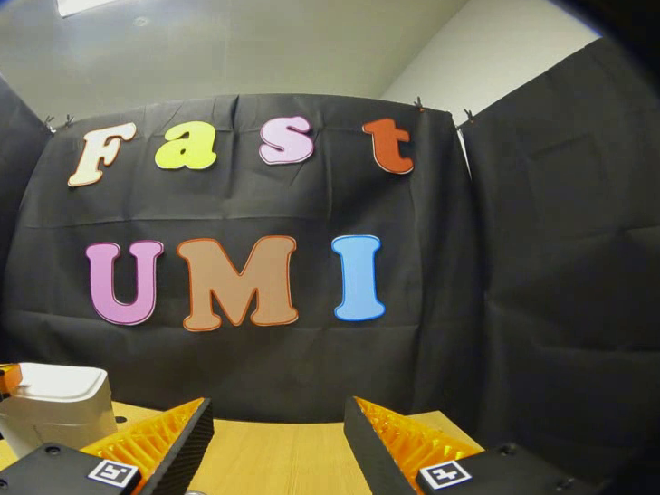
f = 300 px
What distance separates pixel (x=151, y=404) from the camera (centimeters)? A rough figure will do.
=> Approximately 66 cm.
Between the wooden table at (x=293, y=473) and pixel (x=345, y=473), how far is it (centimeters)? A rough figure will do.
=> About 11 cm.
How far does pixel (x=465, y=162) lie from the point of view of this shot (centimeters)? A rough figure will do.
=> Its depth is about 114 cm.
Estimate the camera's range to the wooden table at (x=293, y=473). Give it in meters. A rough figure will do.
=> Roughly 0.43 m from the viewpoint.
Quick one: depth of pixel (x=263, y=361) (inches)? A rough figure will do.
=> It's 29 in away.
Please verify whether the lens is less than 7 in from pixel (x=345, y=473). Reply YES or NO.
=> NO
